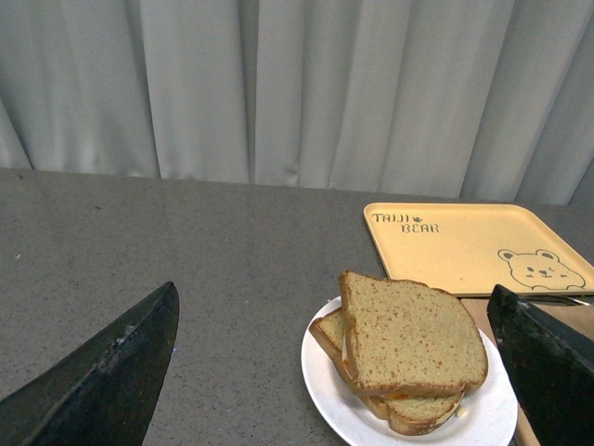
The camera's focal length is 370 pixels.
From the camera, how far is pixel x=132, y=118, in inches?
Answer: Approx. 26.4 in
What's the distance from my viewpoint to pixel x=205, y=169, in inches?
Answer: Approx. 28.4 in
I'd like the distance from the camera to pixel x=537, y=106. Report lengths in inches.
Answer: Approx. 24.5 in
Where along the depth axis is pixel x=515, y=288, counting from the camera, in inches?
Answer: Approx. 20.3 in
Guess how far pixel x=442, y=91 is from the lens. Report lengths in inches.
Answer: Approx. 24.3 in
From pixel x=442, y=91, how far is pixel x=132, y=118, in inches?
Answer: Approx. 21.5 in
